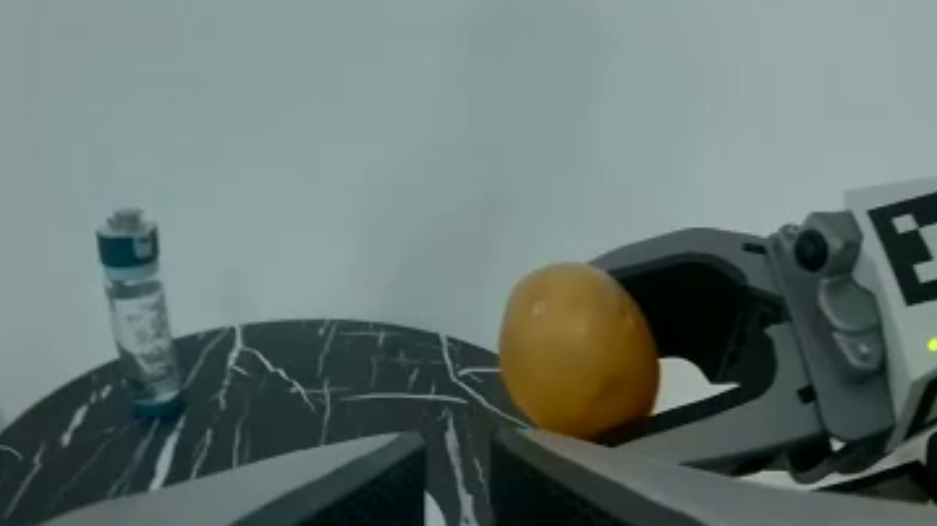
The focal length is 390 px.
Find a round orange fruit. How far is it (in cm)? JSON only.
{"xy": [577, 346], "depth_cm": 13.8}
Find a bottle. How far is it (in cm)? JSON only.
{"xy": [129, 244], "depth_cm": 34.7}
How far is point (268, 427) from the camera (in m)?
0.427
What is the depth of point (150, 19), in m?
0.653
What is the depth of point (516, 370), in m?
0.150
